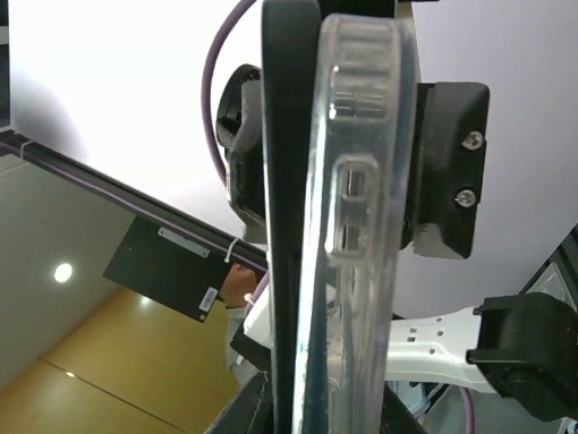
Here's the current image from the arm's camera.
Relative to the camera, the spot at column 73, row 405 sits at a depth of 3456mm.
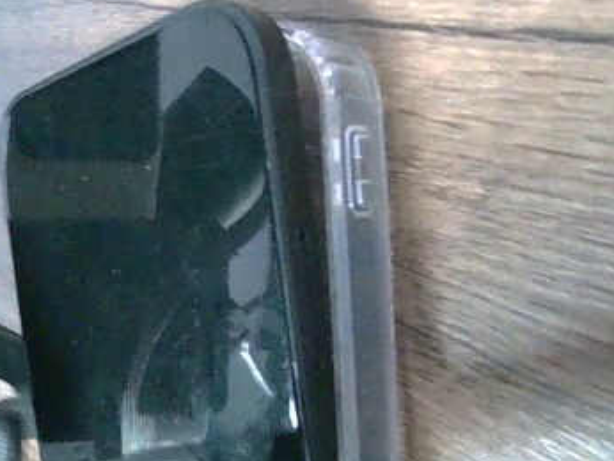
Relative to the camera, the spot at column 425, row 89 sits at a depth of 95mm.
